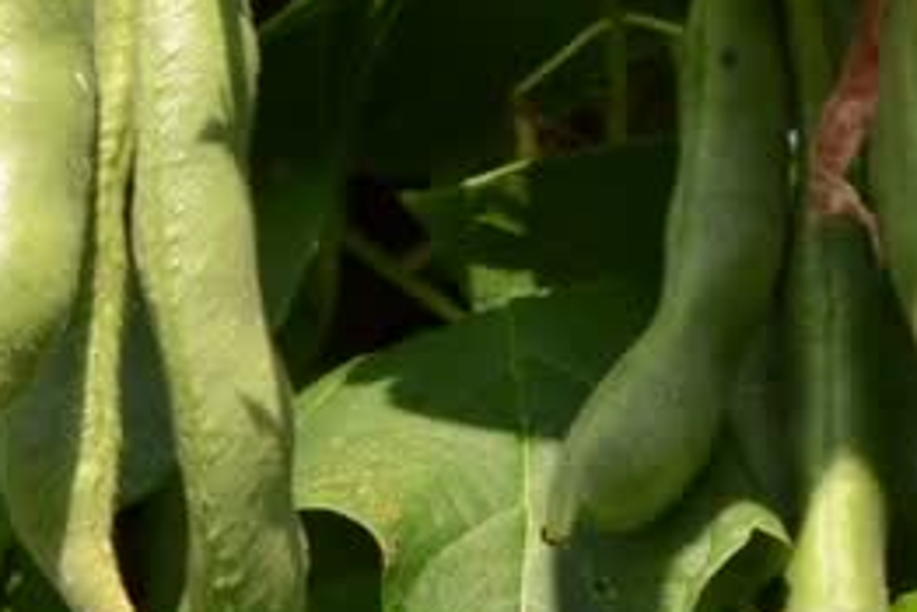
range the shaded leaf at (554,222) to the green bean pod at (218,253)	11.9 cm.
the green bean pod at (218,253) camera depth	84.1 cm.
